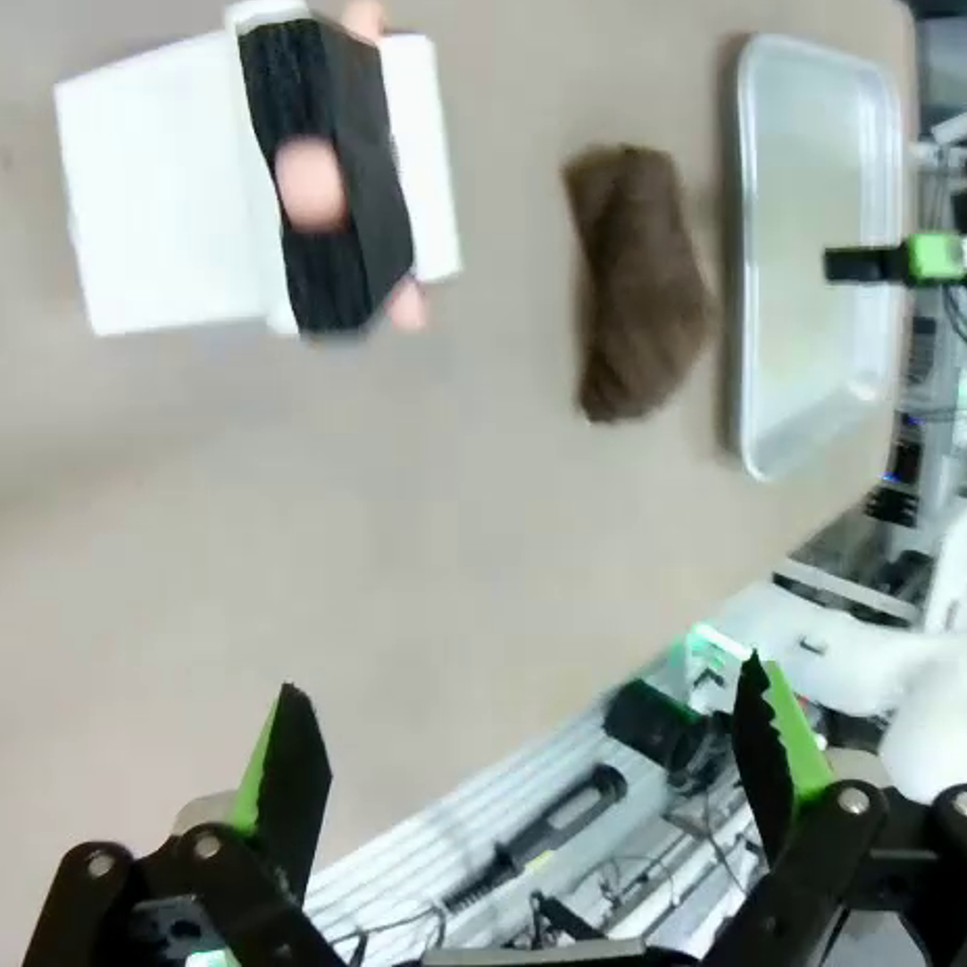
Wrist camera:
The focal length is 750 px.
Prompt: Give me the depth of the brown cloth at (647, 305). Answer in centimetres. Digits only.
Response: 42.3

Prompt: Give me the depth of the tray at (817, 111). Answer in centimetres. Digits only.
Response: 56.3

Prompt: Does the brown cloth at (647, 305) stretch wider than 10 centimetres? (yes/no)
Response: no

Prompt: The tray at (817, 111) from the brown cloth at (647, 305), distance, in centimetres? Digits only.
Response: 33.1

